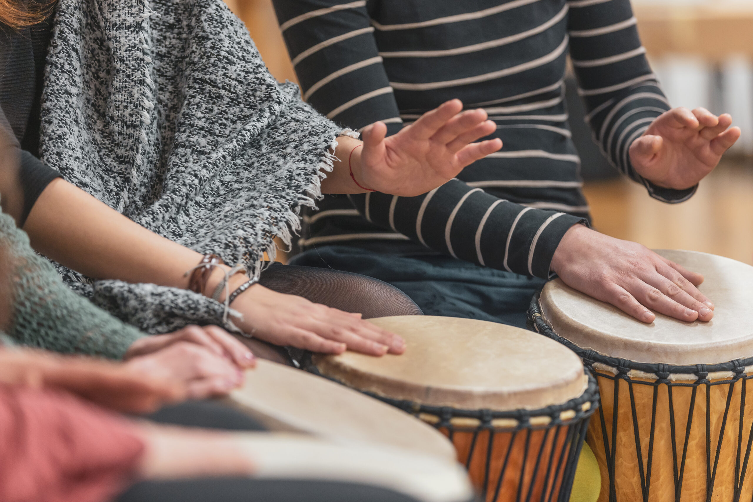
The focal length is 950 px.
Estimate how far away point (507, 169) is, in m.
1.428
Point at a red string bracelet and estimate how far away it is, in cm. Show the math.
Pixel: (351, 169)
Endpoints: (351, 150), (361, 189)
Span in the image = √((361 − 351)² + (189 − 150)²) = 40 px
Physical span ≈ 5.3 cm
Depth = focal length × physical span ÷ span in the image = 950 × 5.3 ÷ 40 = 125.9 cm
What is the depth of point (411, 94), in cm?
144.2
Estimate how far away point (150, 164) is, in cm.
121.8
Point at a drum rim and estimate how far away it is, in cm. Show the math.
Pixel: (495, 414)
Endpoints: (306, 369), (593, 412)
Span in the image = √((593 − 306)² + (412 − 369)²) = 290 px
Physical span ≈ 29.6 cm
Depth = focal length × physical span ÷ span in the image = 950 × 29.6 ÷ 290 = 97.0 cm
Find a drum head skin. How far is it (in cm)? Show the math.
Pixel: (464, 365)
Endpoints: (318, 358), (584, 374)
Span in the image = √((584 − 318)² + (374 − 358)²) = 266 px
Physical span ≈ 28.0 cm
Depth = focal length × physical span ÷ span in the image = 950 × 28.0 ÷ 266 = 100.0 cm
